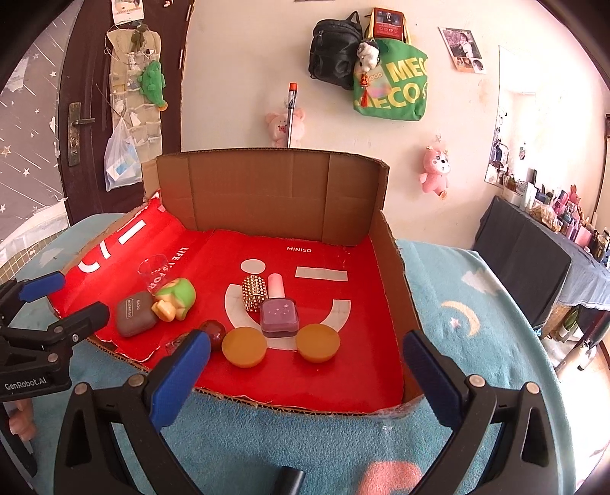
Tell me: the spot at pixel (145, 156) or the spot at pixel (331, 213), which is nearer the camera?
the spot at pixel (331, 213)
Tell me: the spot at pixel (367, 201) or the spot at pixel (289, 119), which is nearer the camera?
the spot at pixel (367, 201)
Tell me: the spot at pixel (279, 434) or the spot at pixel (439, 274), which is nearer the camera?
the spot at pixel (279, 434)
